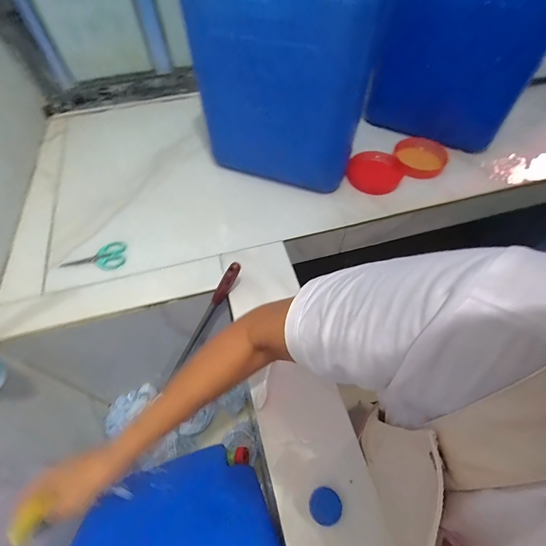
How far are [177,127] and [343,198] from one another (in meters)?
0.453

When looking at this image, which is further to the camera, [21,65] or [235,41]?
[21,65]

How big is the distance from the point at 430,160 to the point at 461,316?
0.706 m

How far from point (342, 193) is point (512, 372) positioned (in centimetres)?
59.9

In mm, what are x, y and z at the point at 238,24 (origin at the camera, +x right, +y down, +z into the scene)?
(-55, -391, 496)

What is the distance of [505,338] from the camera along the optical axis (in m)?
0.147

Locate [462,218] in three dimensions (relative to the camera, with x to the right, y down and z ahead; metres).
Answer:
(0.479, -0.138, 0.793)

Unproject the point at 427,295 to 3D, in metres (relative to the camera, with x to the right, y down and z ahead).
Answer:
(0.085, 0.013, 0.174)

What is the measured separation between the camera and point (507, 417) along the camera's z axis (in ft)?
0.508

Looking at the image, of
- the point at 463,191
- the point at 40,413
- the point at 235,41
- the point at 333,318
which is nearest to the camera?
the point at 333,318

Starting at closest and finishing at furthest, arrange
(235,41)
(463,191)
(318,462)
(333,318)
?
(333,318), (318,462), (235,41), (463,191)

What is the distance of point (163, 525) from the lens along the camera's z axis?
0.434 meters

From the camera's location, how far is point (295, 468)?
1.380 feet

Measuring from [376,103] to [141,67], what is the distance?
0.629 m

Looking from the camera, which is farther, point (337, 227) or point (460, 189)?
point (460, 189)

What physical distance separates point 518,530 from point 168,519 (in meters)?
0.445

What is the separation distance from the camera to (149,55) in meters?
0.832

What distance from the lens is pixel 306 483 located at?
411 millimetres

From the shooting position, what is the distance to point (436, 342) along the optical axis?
167mm

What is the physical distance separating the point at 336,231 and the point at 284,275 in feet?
0.557

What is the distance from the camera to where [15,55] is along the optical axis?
2.522 ft

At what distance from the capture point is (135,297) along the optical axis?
2.016 feet

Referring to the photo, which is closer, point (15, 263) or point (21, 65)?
point (15, 263)
